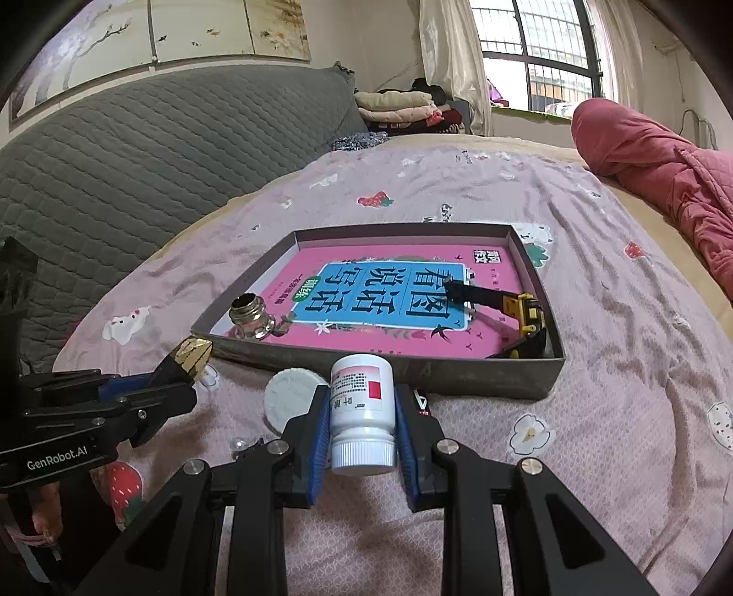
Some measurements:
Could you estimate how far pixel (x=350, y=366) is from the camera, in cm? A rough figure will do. 11 centimeters.
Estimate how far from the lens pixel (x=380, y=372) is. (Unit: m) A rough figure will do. 0.11 meters.
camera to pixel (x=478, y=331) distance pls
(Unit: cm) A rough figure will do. 21 centimeters.
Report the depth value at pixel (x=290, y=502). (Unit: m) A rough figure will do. 0.07 meters.
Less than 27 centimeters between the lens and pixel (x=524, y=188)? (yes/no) No.
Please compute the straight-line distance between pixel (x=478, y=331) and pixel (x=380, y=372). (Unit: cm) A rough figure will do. 13 centimeters.
